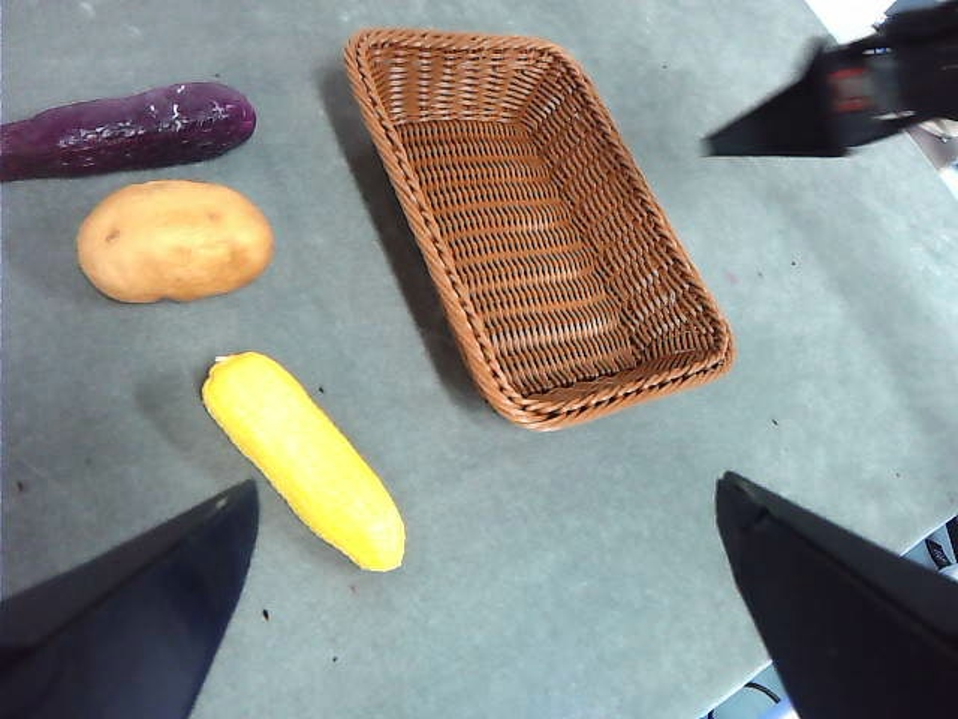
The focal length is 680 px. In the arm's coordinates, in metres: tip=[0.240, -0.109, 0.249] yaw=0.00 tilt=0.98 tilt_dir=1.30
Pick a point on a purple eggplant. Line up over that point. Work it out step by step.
Purple eggplant: pixel (127, 126)
Going straight down, the gripper lands at: (303, 676)
Error right in the picture: about -0.142 m
Error up in the picture: about 0.271 m
Picture right, in the arm's axes = (cos(yaw), sin(yaw)) = (cos(0.00), sin(0.00)) = (1.000, 0.000)
Picture up, in the arm's axes = (-sin(yaw), cos(yaw)) = (0.000, 1.000)
Move = error right * picture right + error up * picture up = -0.142 * (1.000, 0.000) + 0.271 * (0.000, 1.000) = (-0.142, 0.271) m
New position = tip + move = (0.240, -0.109) + (-0.142, 0.271) = (0.098, 0.162) m
Distance to move = sqrt((-0.142)^2 + 0.271^2) = 0.306 m
Already lined up (within 0.02 m)? 0.306 >= 0.02, so no
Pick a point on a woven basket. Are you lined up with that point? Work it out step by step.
Woven basket: pixel (599, 409)
Going straight down, the gripper lands at: (303, 676)
Error right in the picture: about 0.135 m
Error up in the picture: about 0.134 m
Picture right, in the arm's axes = (cos(yaw), sin(yaw)) = (cos(0.00), sin(0.00)) = (1.000, 0.000)
Picture up, in the arm's axes = (-sin(yaw), cos(yaw)) = (0.000, 1.000)
Move = error right * picture right + error up * picture up = 0.135 * (1.000, 0.000) + 0.134 * (0.000, 1.000) = (0.135, 0.134) m
New position = tip + move = (0.240, -0.109) + (0.135, 0.134) = (0.375, 0.025) m
Distance to move = sqrt(0.135^2 + 0.134^2) = 0.190 m
Lined up (within 0.02 m)? 0.190 >= 0.02, so no
